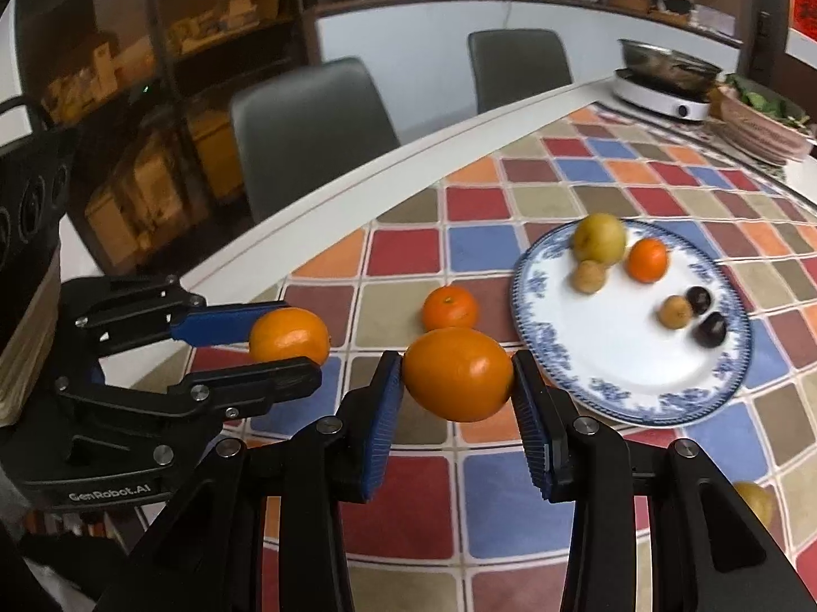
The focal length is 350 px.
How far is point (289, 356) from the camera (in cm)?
11.6
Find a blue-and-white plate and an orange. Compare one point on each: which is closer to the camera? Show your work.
Blue-and-white plate: pixel (603, 345), depth: about 23.8 cm
Orange: pixel (456, 370), depth: about 9.7 cm
Depths: 9.7 < 23.8
Closer: orange
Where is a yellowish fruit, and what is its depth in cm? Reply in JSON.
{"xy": [600, 237], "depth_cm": 27.2}
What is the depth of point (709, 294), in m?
0.24
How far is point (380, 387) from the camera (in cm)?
9.2
